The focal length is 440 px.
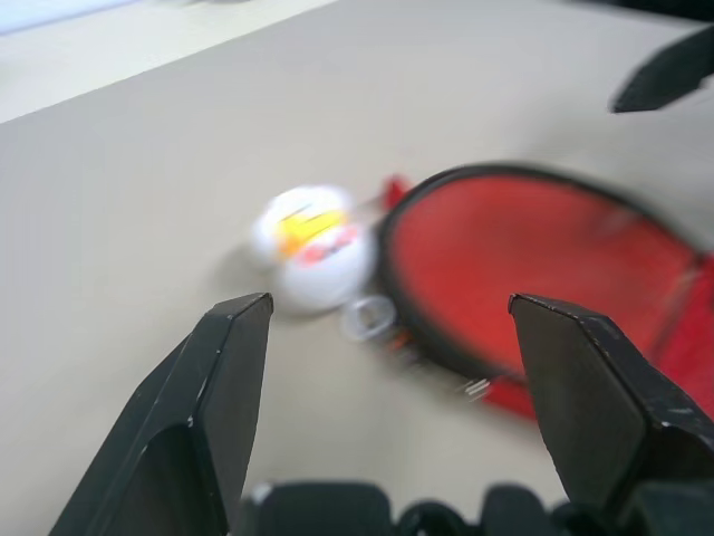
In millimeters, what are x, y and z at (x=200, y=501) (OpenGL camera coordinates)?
(-22, -33, -63)

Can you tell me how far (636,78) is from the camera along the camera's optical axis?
19.9 cm

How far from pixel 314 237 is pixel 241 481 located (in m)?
0.144

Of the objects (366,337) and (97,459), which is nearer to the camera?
(97,459)

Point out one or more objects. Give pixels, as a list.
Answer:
- red case (524, 280)

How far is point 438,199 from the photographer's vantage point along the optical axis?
263 millimetres

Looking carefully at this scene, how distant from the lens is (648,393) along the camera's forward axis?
0.203 ft

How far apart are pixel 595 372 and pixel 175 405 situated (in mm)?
65

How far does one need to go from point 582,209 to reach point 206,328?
26.3cm

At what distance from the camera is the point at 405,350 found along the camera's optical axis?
20.8cm

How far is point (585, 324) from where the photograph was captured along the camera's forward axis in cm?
7.5

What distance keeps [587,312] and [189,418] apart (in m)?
0.072

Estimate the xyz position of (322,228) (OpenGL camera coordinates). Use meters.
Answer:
(-0.014, 0.021, -0.209)

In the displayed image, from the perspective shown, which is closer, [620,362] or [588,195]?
[620,362]

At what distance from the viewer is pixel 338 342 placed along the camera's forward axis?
0.217 metres

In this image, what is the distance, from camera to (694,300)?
222mm

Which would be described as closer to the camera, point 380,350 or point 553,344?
point 553,344

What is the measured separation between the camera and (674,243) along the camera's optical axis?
250 mm
